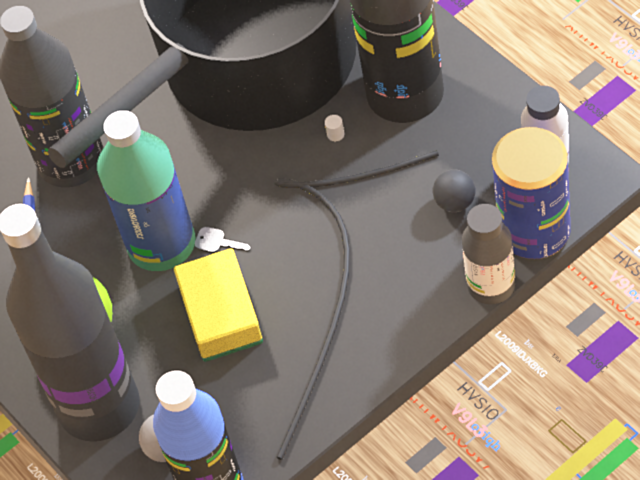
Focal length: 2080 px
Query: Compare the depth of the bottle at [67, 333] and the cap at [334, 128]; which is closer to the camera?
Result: the bottle
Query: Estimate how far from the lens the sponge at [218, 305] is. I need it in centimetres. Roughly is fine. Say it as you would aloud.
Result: one hundred eighty-eight centimetres
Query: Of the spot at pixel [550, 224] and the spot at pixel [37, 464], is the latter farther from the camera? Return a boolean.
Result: true
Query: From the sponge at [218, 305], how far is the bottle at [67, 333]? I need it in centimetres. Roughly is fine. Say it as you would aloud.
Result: twenty-one centimetres
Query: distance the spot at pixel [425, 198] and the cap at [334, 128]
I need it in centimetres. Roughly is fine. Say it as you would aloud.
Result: eleven centimetres
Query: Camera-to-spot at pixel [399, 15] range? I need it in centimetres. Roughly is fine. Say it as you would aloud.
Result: one hundred eighty-seven centimetres
